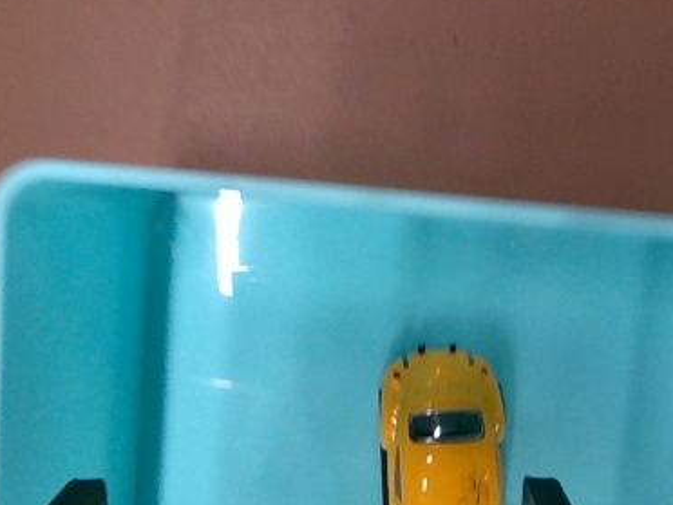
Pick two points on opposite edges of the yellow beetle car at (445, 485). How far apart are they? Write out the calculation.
Actual size ≈ 4.1 cm
Opposite edges: (385, 487), (504, 484)
Apparent size = √((504 − 385)² + (487 − 484)²) = 119 px
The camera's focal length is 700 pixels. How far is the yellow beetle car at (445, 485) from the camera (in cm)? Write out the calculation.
Depth = focal length × actual size ÷ apparent size = 700 × 4.1 ÷ 119 = 24.1 cm
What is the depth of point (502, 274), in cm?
27.2
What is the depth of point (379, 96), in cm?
26.5
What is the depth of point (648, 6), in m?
0.263
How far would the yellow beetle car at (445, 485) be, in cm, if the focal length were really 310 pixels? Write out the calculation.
Depth = focal length × actual size ÷ apparent size = 310 × 4.1 ÷ 119 = 10.7 cm
